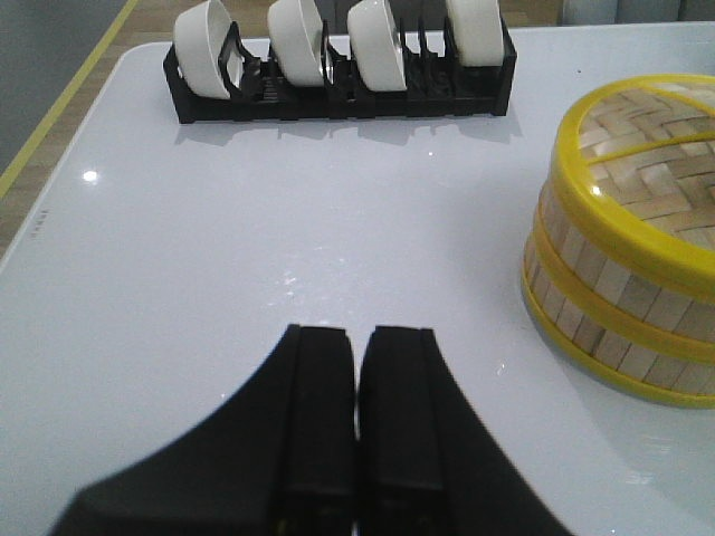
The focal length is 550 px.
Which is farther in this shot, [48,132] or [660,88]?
[48,132]

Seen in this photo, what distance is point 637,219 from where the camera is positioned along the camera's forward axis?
0.34 metres

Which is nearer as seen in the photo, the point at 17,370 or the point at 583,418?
the point at 583,418

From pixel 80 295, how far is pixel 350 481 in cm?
48.5

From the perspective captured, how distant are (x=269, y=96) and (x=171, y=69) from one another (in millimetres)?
117

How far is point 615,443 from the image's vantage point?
1.255ft

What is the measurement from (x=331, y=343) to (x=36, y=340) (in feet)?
1.46

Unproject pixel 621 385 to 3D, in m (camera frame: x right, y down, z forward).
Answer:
(0.194, 0.105, 0.406)

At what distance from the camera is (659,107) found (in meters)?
0.40

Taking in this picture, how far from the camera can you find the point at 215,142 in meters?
0.65

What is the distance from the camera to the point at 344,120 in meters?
0.67

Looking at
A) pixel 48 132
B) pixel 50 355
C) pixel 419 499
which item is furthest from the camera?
pixel 48 132

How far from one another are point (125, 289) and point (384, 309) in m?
0.23

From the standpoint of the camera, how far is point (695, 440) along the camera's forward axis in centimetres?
38.2

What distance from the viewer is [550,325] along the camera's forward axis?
43.5 cm

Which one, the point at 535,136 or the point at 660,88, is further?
the point at 535,136

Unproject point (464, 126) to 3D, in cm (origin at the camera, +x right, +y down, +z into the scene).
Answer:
(12.6, -13.9, 65.3)

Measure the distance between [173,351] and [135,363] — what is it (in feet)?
0.10

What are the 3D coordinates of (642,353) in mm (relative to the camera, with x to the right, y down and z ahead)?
(195, 75, 378)

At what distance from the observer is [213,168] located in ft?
2.02

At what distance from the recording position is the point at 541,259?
1.404 ft

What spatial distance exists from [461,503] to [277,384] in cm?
3.5

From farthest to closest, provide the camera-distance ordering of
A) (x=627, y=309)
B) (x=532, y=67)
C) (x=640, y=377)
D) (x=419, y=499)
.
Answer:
1. (x=532, y=67)
2. (x=640, y=377)
3. (x=627, y=309)
4. (x=419, y=499)
